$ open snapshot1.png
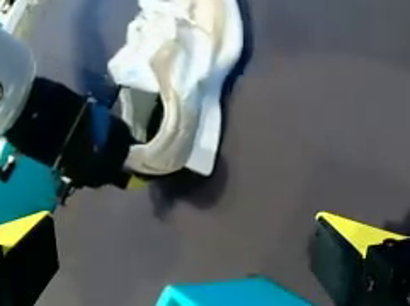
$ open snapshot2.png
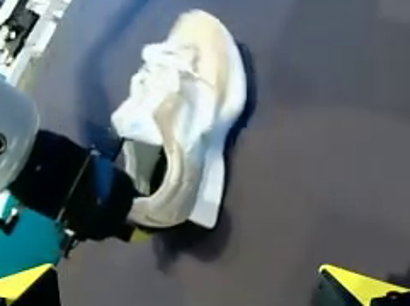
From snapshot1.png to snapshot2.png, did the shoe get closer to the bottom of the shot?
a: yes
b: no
a
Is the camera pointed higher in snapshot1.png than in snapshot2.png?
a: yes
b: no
b
